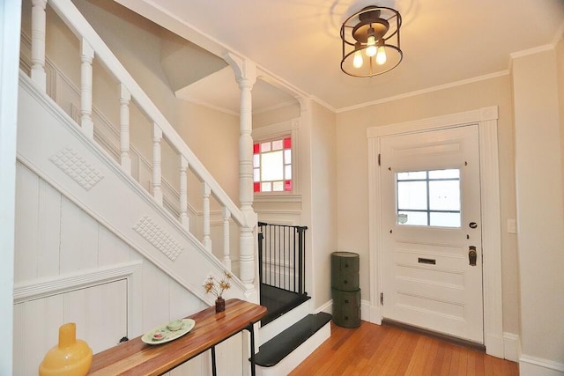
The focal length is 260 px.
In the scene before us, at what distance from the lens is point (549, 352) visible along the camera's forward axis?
2014 millimetres

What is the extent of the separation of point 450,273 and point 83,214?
125 inches

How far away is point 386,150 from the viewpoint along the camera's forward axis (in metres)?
3.09

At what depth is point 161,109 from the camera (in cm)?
279

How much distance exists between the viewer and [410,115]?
2951 mm

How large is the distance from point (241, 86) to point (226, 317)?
1.78m

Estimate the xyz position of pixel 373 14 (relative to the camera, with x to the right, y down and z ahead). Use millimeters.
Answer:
(585, -1114, 1667)

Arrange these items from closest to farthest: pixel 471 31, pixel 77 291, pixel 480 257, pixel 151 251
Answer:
pixel 77 291
pixel 151 251
pixel 471 31
pixel 480 257

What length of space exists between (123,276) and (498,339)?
3.19 metres

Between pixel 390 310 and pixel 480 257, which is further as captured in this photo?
pixel 390 310

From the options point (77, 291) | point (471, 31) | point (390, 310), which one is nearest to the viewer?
point (77, 291)

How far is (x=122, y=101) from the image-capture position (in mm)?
1494

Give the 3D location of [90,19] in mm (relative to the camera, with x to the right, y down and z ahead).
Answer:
(-1677, -1473, 2273)

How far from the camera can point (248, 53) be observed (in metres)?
2.14

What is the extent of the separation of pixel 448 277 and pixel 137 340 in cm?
285

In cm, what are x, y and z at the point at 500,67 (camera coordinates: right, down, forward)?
(200, -110, 237)

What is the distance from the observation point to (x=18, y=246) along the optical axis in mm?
1116

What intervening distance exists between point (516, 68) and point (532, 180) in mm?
950

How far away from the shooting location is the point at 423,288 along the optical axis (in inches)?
112

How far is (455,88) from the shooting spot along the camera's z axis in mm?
2705

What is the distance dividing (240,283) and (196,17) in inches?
75.8

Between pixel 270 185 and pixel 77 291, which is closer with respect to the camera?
pixel 77 291
